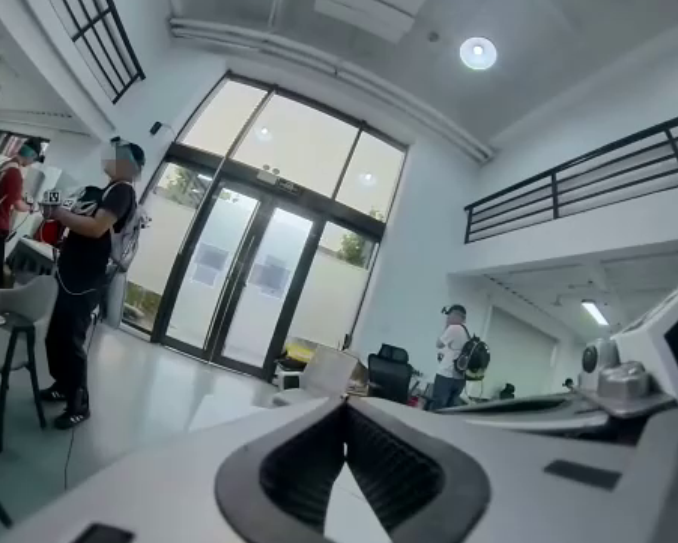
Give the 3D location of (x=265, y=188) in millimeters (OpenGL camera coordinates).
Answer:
(-1075, 1220, -3168)

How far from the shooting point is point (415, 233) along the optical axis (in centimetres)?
344.0

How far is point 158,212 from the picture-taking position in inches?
107.68

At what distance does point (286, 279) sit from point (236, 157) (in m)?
2.026

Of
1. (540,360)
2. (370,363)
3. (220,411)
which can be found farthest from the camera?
(540,360)

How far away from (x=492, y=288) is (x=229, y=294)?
4436 millimetres

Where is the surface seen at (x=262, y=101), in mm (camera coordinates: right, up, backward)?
(-1305, 2919, -3311)

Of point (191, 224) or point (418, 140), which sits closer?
point (191, 224)

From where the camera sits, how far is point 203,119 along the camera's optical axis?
3.050 meters

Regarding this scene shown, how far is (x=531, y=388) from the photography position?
12.731 ft

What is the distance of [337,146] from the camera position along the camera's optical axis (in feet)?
11.770

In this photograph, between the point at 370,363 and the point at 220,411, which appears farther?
the point at 370,363

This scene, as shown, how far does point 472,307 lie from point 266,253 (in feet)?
11.425

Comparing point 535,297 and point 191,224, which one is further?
point 535,297

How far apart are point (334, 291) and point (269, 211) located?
4.886 feet

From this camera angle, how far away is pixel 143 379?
62.99 inches

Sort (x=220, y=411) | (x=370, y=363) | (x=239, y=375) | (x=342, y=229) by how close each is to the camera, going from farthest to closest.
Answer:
(x=342, y=229)
(x=239, y=375)
(x=370, y=363)
(x=220, y=411)

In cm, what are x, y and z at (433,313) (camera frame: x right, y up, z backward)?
(147.8, -64.7, -333.0)

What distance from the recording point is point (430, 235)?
3.506 meters

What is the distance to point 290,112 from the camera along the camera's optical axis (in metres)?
3.451

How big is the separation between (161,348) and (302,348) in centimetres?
194.1

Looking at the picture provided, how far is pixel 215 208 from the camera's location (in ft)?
9.747

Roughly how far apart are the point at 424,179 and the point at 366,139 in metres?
1.269
